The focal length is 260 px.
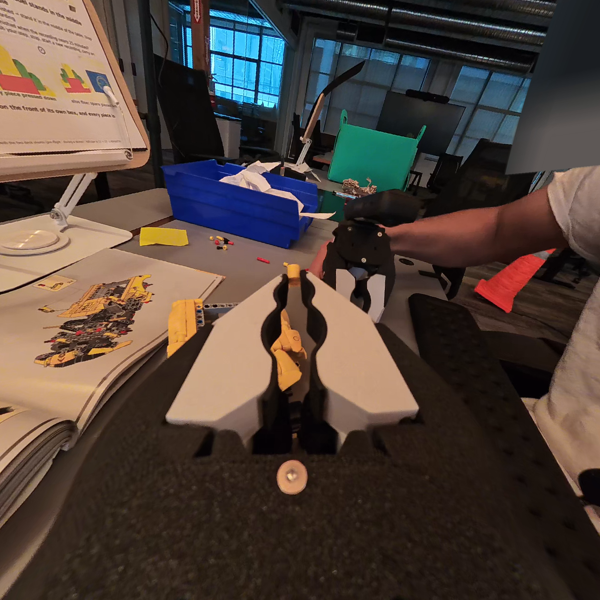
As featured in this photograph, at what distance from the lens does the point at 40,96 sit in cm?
28.5

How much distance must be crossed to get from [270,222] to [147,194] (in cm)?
38.1

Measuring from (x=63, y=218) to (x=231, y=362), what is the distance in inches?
20.56

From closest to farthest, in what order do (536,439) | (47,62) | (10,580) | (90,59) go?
(10,580) → (536,439) → (47,62) → (90,59)

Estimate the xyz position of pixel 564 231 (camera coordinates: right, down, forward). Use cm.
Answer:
(34.8, -9.0, 33.9)

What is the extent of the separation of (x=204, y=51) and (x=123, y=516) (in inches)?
191.65

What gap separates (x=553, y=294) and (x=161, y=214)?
3.469 meters

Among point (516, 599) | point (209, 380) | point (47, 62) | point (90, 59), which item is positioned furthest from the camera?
point (90, 59)

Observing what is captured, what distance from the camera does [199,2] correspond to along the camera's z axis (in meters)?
3.123

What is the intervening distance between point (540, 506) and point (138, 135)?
24.82 inches

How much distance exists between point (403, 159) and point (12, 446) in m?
1.472

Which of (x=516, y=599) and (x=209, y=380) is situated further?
(x=209, y=380)

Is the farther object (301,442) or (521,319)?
(521,319)

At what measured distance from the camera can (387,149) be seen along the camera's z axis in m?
1.221

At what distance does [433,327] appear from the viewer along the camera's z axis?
360mm

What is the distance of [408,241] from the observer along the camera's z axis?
422 mm

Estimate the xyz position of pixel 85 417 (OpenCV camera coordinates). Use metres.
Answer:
(-0.158, 0.087, 0.187)

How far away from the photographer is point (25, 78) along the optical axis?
275 millimetres

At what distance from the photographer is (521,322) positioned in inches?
77.02

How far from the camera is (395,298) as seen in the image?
44.7 centimetres

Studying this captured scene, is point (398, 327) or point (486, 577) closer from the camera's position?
point (486, 577)

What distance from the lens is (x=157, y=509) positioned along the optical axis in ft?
0.148

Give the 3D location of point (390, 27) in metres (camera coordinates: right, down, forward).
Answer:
(1.709, -5.170, 4.853)
